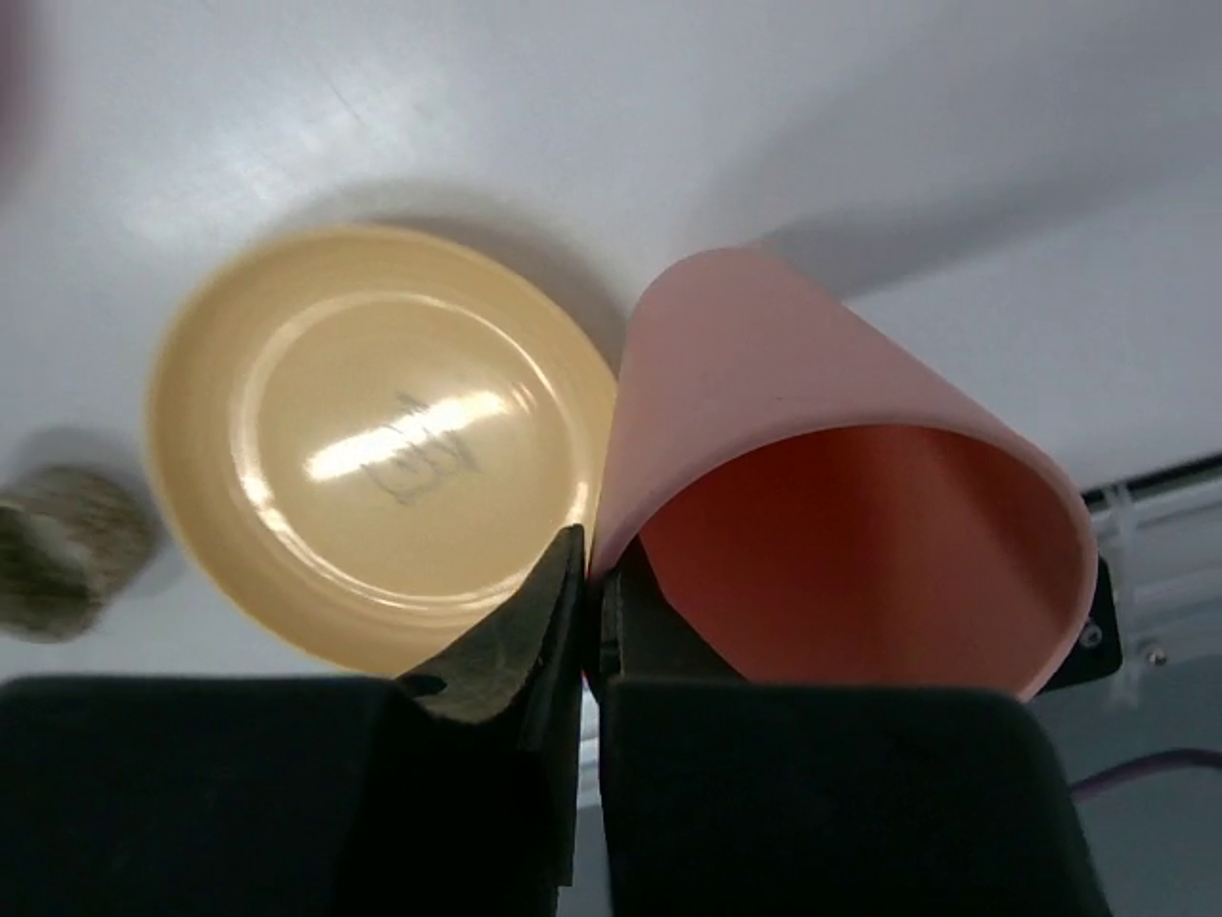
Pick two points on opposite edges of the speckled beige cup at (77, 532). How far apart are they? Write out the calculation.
Actual size: about 7.2 cm
Edges: (77, 469), (77, 635)
Size in pixels = 635 - 469 = 166 px
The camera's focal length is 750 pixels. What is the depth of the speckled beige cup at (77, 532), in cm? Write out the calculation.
Distance = focal length * actual size / size in pixels = 750 * 7.2 / 166 = 32.5 cm
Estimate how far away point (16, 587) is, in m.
0.334
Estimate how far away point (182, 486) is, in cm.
31.1
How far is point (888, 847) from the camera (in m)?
0.029
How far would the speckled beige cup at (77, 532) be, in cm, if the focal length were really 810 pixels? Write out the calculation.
Distance = focal length * actual size / size in pixels = 810 * 7.2 / 166 = 35.1 cm
